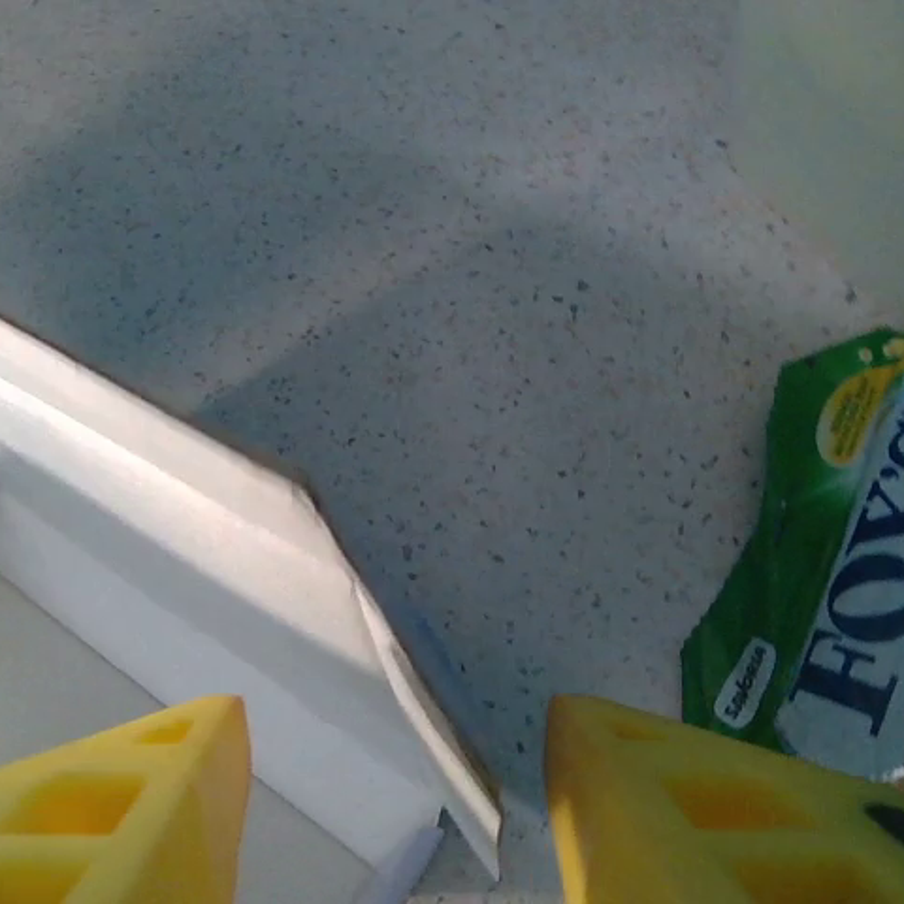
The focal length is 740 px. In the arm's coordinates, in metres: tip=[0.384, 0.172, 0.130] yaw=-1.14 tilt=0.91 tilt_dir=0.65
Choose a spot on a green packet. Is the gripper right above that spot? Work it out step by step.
Green packet: pixel (837, 654)
Going straight down, the gripper lands at: (516, 763)
Offset right in the image ≈ 0.077 m
Offset up in the image ≈ 0.021 m
Image right, in the arm's axes = (cos(yaw), sin(yaw)) = (cos(-1.14), sin(-1.14)) = (0.418, -0.909)
Image up, in the arm's axes = (-sin(yaw), cos(yaw)) = (0.909, 0.418)
Move = offset right * image right + offset up * image up = 0.077 * (0.418, -0.909) + 0.021 * (0.909, 0.418) = (0.051, -0.061) m
Target = tip + move = (0.384, 0.172) + (0.051, -0.061) = (0.435, 0.111) m
Distance to move = sqrt(0.051^2 + (-0.061)^2) = 0.080 m
Lined up (within 0.02 m)? 0.080 >= 0.02, so no
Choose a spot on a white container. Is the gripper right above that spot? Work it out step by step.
White container: pixel (861, 93)
Going straight down, the gripper lands at: (516, 763)
Offset right in the image ≈ 0.100 m
Offset up in the image ≈ 0.142 m
Image right, in the arm's axes = (cos(yaw), sin(yaw)) = (cos(-1.14), sin(-1.14)) = (0.418, -0.909)
Image up, in the arm's axes = (-sin(yaw), cos(yaw)) = (0.909, 0.418)
Move = offset right * image right + offset up * image up = 0.100 * (0.418, -0.909) + 0.142 * (0.909, 0.418) = (0.171, -0.032) m
Target = tip + move = (0.384, 0.172) + (0.171, -0.032) = (0.555, 0.140) m
Distance to move = sqrt(0.171^2 + (-0.032)^2) = 0.174 m
Lined up (within 0.02 m)? 0.174 >= 0.02, so no
